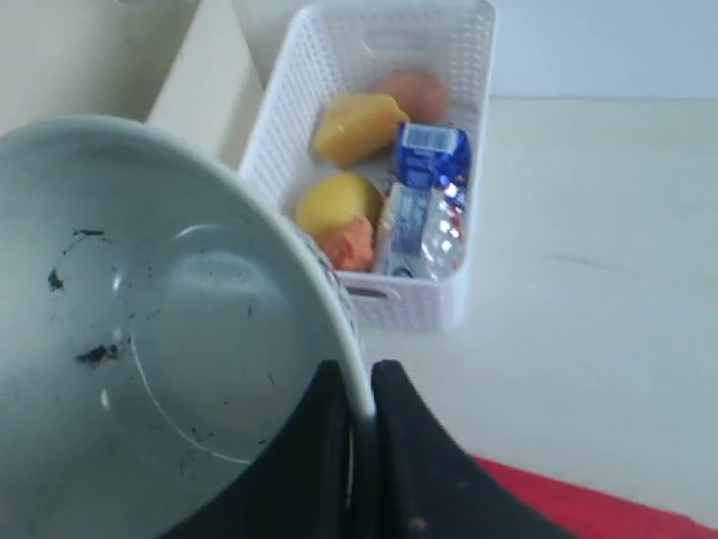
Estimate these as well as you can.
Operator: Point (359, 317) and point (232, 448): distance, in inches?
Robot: 8.5
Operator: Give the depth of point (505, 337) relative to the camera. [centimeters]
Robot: 34.5
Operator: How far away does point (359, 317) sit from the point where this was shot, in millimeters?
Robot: 358
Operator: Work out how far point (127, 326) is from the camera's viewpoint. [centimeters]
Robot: 14.7
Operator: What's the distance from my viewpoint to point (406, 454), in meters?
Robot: 0.080
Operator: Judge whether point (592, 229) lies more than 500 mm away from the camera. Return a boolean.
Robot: False
